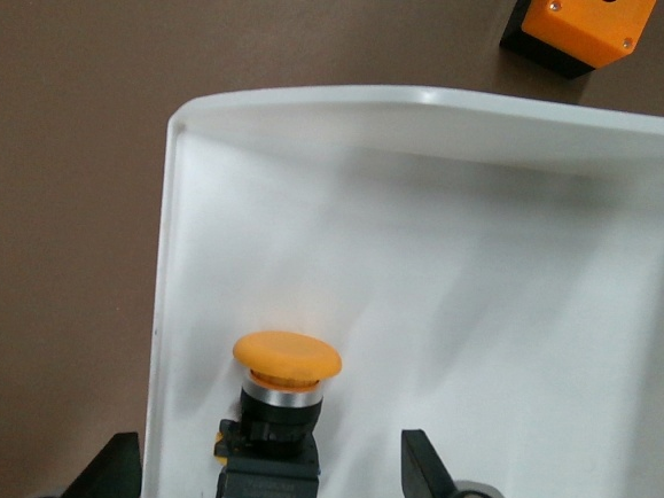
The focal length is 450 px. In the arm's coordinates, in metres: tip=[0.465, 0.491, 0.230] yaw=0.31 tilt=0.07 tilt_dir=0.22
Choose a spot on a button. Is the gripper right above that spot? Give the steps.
Button: pixel (278, 402)
Spot straight below the gripper: (270, 438)
Offset right in the image ≈ 0.002 m
Offset up in the image ≈ 0.017 m
Image right, in the arm's axes = (cos(yaw), sin(yaw)) = (cos(0.31), sin(0.31)) = (0.952, 0.305)
Image up, in the arm's axes = (-sin(yaw), cos(yaw)) = (-0.305, 0.952)
Move = offset right × image right + offset up × image up = 0.002 × (0.952, 0.305) + 0.017 × (-0.305, 0.952) = (-0.003, 0.017) m
Goal = tip + move = (0.465, 0.491) + (-0.003, 0.017) = (0.462, 0.508) m
Distance to move = √((-0.003)² + 0.017²) = 0.017 m
Lined up (within 0.02 m)? 0.017 < 0.02, so yes
